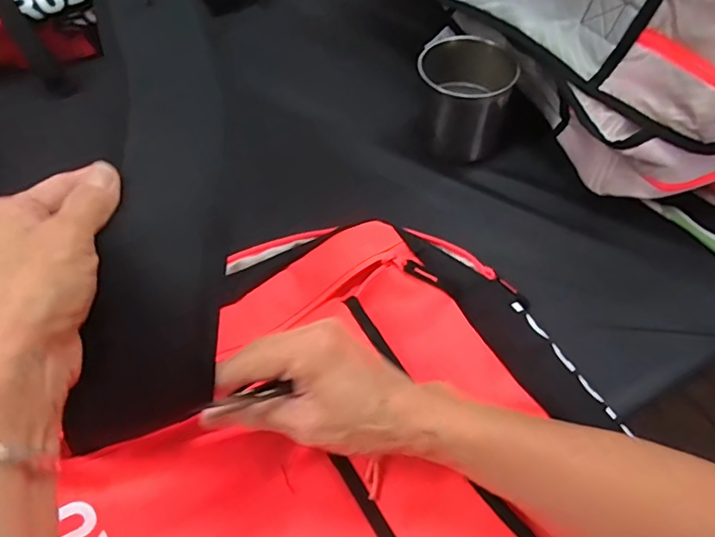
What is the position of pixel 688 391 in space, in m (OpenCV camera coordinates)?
(0.794, 0.294, 1.203)

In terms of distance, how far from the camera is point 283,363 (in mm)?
286

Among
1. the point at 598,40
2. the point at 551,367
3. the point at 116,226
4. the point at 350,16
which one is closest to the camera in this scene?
the point at 116,226

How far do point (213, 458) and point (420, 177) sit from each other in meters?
0.35

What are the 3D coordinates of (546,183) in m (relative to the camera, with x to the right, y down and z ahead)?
(0.204, -0.092, 0.545)

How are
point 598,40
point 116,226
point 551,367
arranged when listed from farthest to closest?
point 598,40 → point 551,367 → point 116,226

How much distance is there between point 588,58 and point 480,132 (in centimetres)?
12.3

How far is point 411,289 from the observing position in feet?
1.38

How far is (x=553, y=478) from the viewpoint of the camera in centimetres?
28.8

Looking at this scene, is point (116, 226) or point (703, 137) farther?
point (703, 137)

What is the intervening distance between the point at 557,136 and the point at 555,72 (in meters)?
0.10

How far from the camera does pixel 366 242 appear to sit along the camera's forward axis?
1.405ft

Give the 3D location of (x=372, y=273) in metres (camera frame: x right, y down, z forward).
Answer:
(0.012, 0.004, 0.421)

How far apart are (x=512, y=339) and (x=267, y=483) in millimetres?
211

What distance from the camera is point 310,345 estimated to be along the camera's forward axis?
28.5 cm

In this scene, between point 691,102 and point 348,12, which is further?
point 348,12

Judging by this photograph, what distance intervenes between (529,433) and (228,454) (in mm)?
200

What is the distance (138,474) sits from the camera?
1.089 feet

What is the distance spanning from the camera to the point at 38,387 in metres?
0.23

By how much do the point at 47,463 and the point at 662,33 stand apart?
52.6 cm

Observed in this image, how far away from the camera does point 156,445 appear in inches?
13.82

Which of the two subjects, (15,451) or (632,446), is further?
(632,446)

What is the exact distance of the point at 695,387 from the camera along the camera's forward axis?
1.20m
